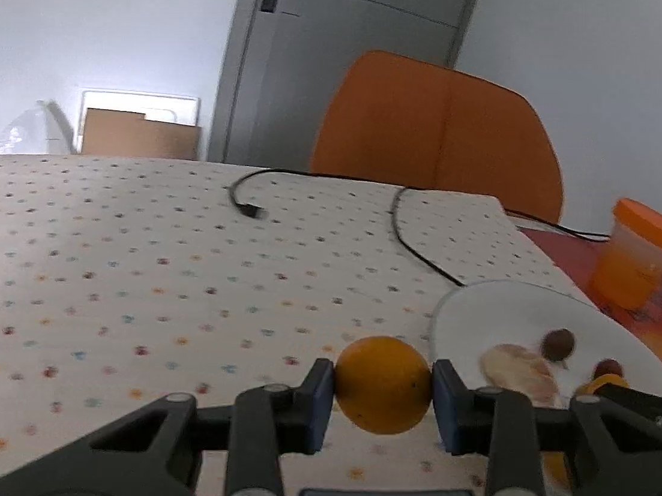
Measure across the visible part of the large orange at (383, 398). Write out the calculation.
Real size: about 3.4 cm
Endpoints: (383, 336), (383, 434)
Apparent size = 434 - 336 = 98 px
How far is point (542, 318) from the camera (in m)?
0.335
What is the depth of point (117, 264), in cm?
27.5
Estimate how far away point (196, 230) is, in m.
0.342
